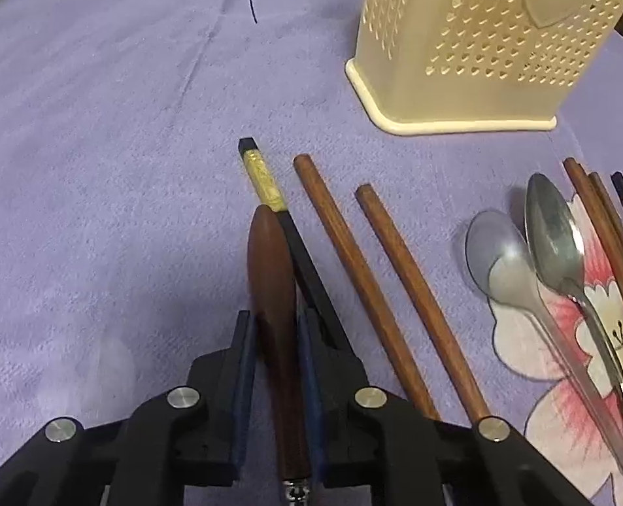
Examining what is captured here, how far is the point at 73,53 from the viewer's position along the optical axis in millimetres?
192

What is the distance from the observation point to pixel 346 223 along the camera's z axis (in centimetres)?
15.7

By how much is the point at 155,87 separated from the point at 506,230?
179mm

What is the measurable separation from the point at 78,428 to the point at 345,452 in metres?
0.053

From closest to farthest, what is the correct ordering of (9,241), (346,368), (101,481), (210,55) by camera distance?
1. (101,481)
2. (346,368)
3. (9,241)
4. (210,55)

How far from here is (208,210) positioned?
15.1 centimetres

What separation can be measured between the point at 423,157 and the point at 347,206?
0.168 feet

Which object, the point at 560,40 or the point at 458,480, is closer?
the point at 458,480

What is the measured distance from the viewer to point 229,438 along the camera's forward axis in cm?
7.2

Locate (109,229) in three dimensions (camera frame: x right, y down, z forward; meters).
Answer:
(-0.078, -0.008, 0.141)

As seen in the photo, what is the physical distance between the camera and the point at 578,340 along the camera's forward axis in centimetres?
14.5

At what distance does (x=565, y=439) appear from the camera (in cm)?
12.2

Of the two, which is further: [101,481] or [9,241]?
[9,241]

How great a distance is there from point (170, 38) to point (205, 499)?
0.775 ft

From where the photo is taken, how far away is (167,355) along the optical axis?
0.400 feet

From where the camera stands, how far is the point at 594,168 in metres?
0.203

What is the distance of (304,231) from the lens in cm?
15.2

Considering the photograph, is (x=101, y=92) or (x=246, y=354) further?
(x=101, y=92)

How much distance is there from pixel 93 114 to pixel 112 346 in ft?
0.391

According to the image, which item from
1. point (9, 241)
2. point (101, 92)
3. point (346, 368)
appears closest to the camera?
point (346, 368)

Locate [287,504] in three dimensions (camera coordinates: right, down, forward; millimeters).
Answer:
(-6, 76, 104)

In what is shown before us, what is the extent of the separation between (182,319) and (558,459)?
0.151 meters

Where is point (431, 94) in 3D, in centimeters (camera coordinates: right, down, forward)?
(5.8, -7.3, 17.1)
